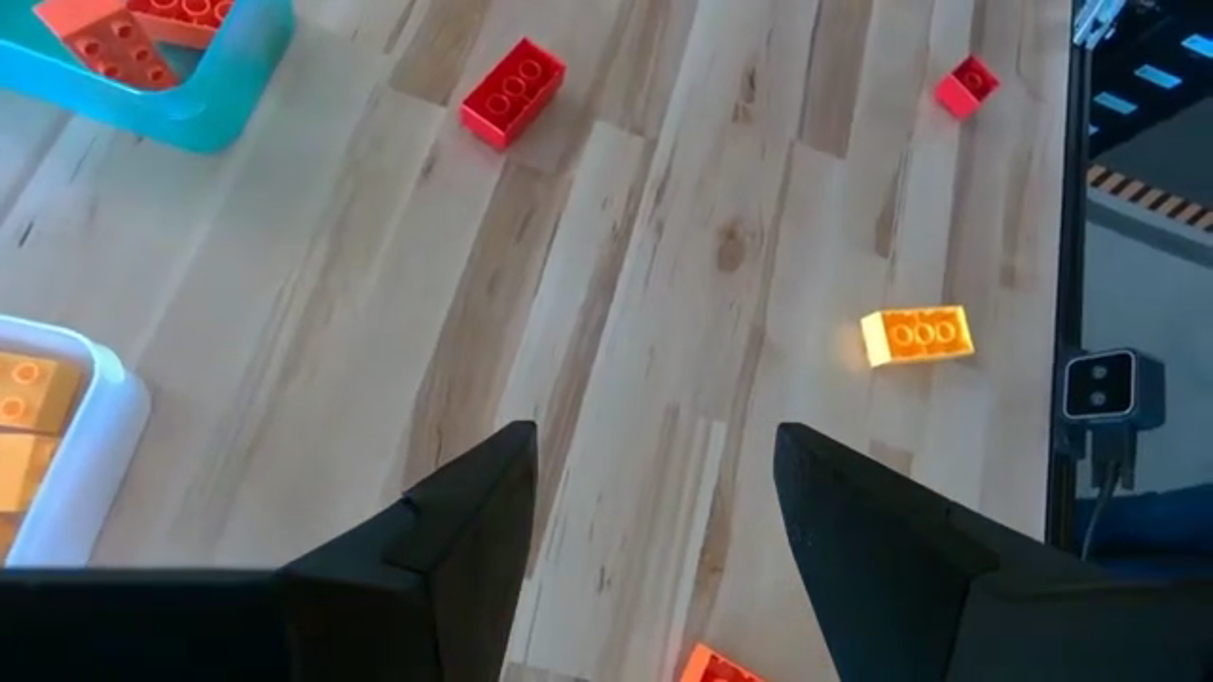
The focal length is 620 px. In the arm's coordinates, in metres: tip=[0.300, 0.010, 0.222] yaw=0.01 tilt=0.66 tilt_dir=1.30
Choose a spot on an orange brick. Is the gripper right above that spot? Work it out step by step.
Orange brick: at (40, 379)
Spot straight below the gripper: (539, 501)
Offset right in the picture ≈ -0.231 m
Offset up in the picture ≈ 0.051 m
Picture right, in the arm's axes = (cos(yaw), sin(yaw)) = (cos(0.01), sin(0.01)) = (1.000, 0.010)
Picture up, in the arm's axes = (-sin(yaw), cos(yaw)) = (-0.010, 1.000)
Move = offset right × picture right + offset up × picture up = -0.231 × (1.000, 0.010) + 0.051 × (-0.010, 1.000) = (-0.232, 0.049) m
Goal = tip + move = (0.300, 0.010) + (-0.232, 0.049) = (0.068, 0.059) m
Distance to move = √((-0.232)² + 0.049²) = 0.237 m
Lined up (within 0.02 m)? 0.237 ≥ 0.02, so no
